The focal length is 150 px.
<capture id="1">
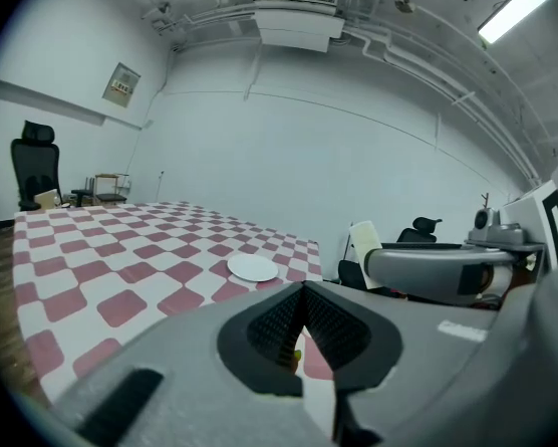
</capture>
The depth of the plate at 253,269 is 0.46 m.
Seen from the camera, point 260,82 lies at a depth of 1.50 m.
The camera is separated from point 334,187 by 1.56 m.
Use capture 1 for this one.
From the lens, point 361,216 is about 1.56 m away.
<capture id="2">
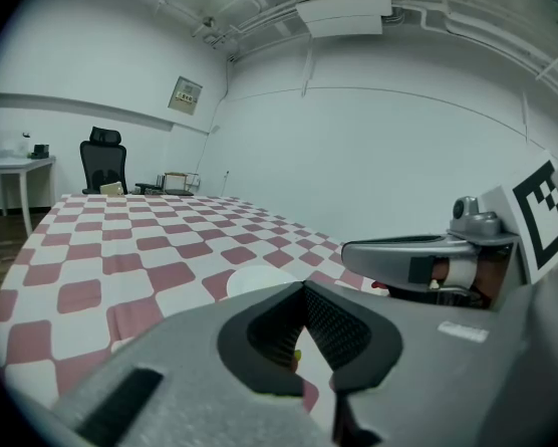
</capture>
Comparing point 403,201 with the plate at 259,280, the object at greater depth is point 403,201.
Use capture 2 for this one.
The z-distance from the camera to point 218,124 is 2.40 m.
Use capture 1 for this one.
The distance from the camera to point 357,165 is 1.47 m.
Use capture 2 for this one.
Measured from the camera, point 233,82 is 2.15 m away.
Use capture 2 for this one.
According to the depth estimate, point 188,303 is 0.22 m from the camera.
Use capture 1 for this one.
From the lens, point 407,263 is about 0.09 m away.
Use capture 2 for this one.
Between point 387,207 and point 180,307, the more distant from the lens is point 387,207.
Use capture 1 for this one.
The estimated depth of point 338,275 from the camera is 1.73 m.
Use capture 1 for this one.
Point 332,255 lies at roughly 1.70 m from the camera.
